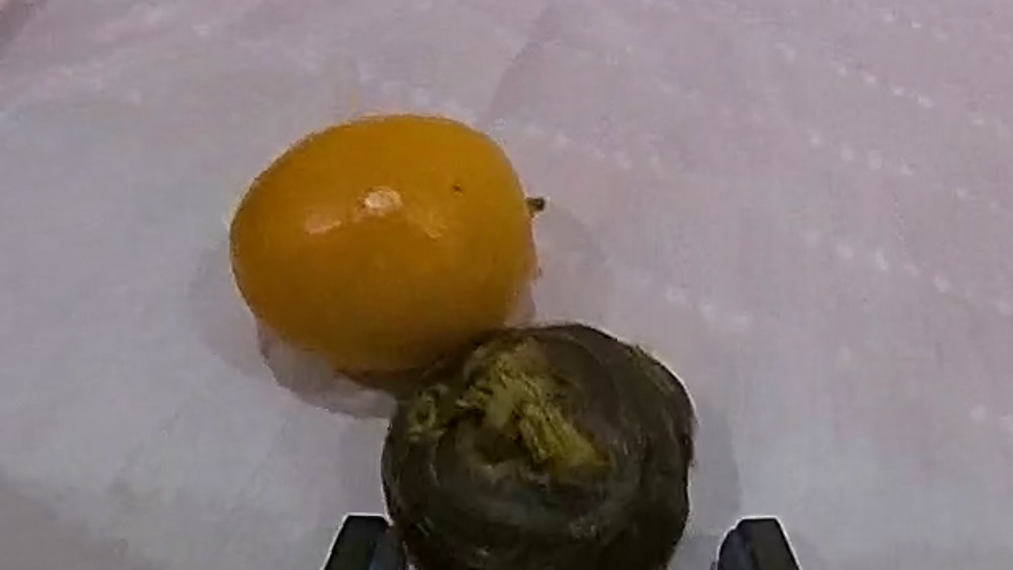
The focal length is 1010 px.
1. Can you estimate how wide the orange fruit at pixel (386,242) actually is?
(A) 3.9 cm
(B) 2.3 cm
(C) 1.3 cm
A
2. distance the dark wrinkled fruit at pixel (536,470) and the orange fruit at pixel (386,242)
(A) 3.3 cm
(B) 1.7 cm
A
